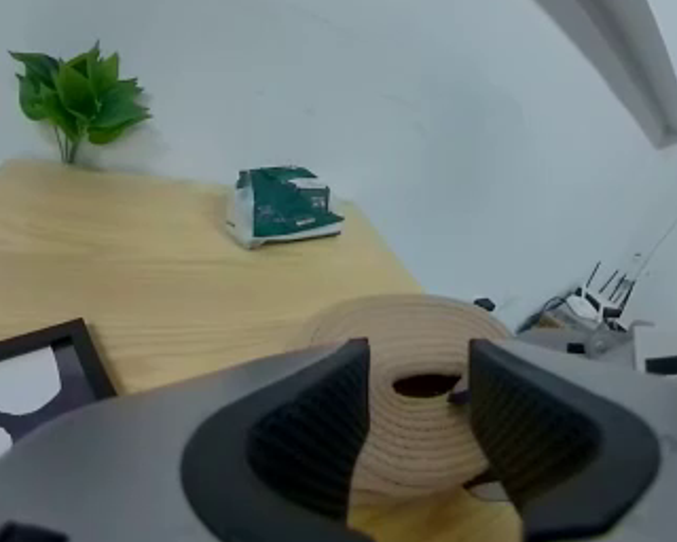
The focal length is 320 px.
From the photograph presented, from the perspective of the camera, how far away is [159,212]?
1.431 ft

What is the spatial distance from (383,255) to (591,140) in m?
0.97

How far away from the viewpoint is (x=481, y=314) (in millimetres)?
309

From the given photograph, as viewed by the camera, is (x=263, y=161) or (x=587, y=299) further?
(x=587, y=299)

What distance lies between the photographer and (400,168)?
0.65 metres

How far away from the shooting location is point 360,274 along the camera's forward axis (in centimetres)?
47.6

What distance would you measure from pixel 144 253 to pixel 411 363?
12.51 inches

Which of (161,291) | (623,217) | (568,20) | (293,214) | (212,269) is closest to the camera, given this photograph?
(161,291)

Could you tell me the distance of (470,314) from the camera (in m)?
0.31

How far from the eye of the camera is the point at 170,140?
1.548 feet

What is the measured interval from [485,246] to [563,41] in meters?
0.67

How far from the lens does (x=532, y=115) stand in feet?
2.22

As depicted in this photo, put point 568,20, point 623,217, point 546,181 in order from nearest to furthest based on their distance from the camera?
1. point 568,20
2. point 546,181
3. point 623,217

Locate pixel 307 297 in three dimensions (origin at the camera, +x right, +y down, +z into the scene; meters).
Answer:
(-0.038, 0.033, 0.410)

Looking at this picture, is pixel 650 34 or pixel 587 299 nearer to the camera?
pixel 650 34

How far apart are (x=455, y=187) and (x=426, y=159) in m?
0.14

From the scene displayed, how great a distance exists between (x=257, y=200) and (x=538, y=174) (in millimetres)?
868

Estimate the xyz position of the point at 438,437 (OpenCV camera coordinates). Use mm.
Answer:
(65, 121, 219)

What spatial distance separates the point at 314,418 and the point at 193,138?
1.671 feet

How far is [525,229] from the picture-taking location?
0.99m

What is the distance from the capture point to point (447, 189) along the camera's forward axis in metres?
0.73

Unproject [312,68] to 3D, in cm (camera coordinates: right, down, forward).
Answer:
(-5.8, -32.3, 46.1)
